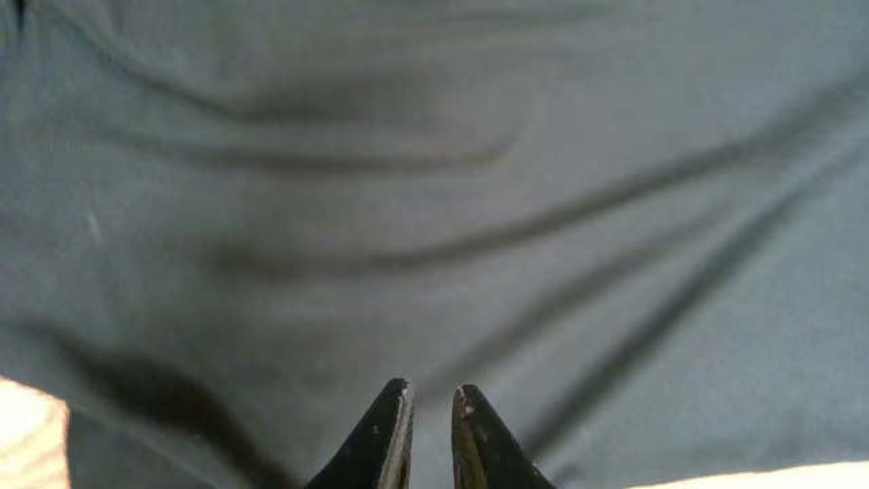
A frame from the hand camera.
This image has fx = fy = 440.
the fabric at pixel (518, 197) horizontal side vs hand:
Right.
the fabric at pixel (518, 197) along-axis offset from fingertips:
12.9 centimeters.
